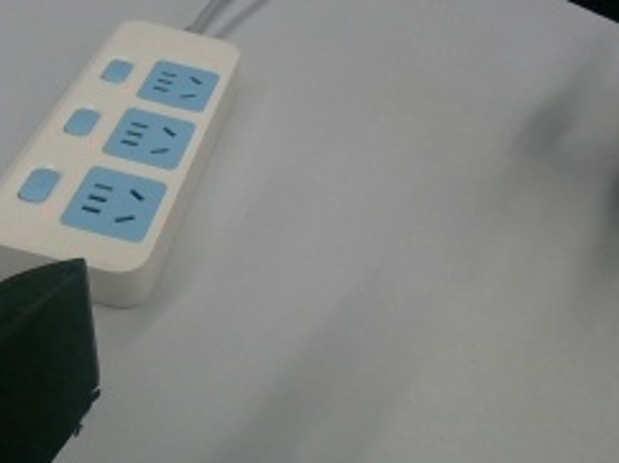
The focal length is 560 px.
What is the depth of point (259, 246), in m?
0.269
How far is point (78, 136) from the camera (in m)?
0.250
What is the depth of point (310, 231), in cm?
28.1
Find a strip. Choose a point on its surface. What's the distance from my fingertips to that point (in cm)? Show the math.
Where the fingertips would meet: at (359, 277), depth ≈ 11.4 cm
Strip: at (113, 157), depth ≈ 24.7 cm
Forward = object depth − fingertip depth = 24.7 − 11.4 = 13.3 cm
Right of the fingertips ≈ -9.8 cm
Down from the fingertips ≈ -4.5 cm
Total distance = √(forward² + right² + down²) = √(13.3² + (-9.8)² + (-4.5)²) = 17.1 cm
